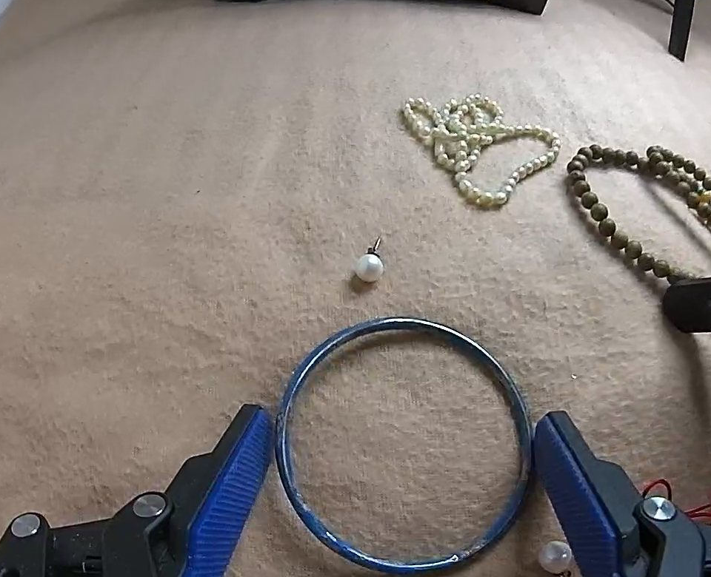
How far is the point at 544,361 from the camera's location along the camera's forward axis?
0.406 ft

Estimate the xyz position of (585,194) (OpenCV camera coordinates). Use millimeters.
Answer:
(86, -36, 154)

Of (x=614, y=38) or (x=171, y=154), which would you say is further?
(x=614, y=38)

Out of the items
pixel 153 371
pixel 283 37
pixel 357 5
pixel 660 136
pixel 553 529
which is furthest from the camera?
pixel 357 5

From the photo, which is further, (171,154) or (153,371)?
(171,154)

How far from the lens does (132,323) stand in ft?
0.434

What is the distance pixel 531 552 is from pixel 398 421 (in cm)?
5.1

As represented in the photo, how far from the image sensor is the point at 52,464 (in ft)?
0.355

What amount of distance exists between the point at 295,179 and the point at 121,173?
0.250ft

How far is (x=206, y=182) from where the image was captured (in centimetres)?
16.3

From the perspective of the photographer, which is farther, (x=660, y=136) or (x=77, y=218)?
(x=660, y=136)

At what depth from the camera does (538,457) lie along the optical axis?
104 mm

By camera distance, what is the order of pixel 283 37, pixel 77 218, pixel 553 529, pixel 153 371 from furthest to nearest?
pixel 283 37 → pixel 77 218 → pixel 153 371 → pixel 553 529

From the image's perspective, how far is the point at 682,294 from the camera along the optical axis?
12.3 centimetres

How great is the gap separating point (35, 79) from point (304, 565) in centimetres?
31.2

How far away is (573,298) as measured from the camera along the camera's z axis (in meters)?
0.135

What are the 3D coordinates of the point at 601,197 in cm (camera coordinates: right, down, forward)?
(9.6, -3.7, 15.8)

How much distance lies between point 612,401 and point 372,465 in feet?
0.239

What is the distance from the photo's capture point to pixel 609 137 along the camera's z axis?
0.588 ft

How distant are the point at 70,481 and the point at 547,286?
0.160 metres

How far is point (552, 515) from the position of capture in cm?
10.1

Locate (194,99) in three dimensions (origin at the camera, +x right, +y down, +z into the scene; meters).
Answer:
(-0.077, -0.088, 0.193)

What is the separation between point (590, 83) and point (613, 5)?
0.176 m
